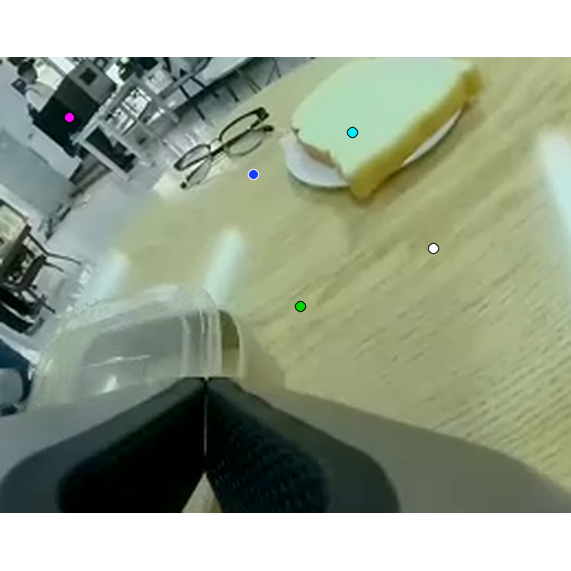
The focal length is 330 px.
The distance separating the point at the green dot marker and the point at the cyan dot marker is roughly 116 mm.
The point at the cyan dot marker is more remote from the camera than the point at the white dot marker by 36 mm.
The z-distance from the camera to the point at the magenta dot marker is 2574 mm.
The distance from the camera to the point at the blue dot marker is 310 mm.
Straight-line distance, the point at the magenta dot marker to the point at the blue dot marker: 3468 mm.
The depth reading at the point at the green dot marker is 201 mm.
